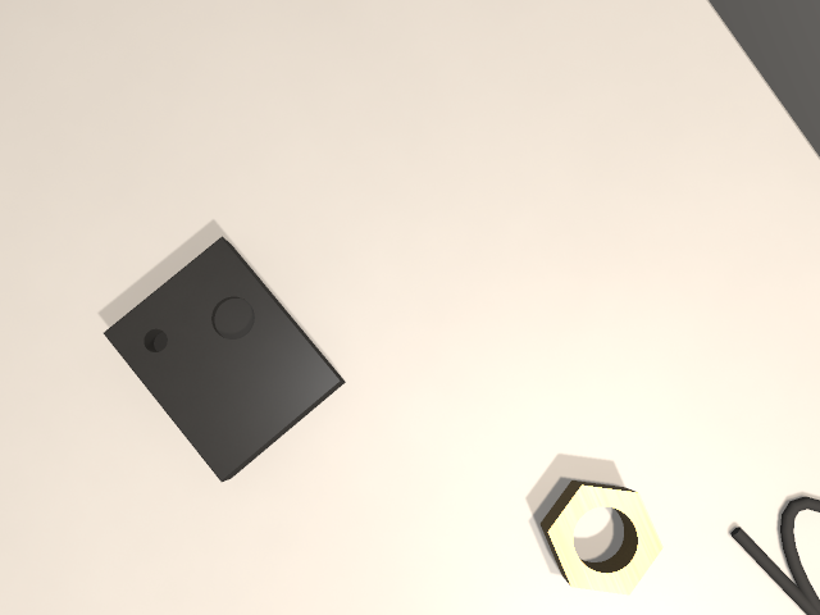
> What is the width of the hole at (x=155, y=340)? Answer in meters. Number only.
0.010
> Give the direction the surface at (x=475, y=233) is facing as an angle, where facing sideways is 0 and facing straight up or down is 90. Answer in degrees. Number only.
90
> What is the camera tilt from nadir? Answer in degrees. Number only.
7
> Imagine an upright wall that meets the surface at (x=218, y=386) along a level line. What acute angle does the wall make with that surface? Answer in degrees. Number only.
90
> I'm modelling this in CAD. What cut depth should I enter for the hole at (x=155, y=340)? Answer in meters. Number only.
0.012
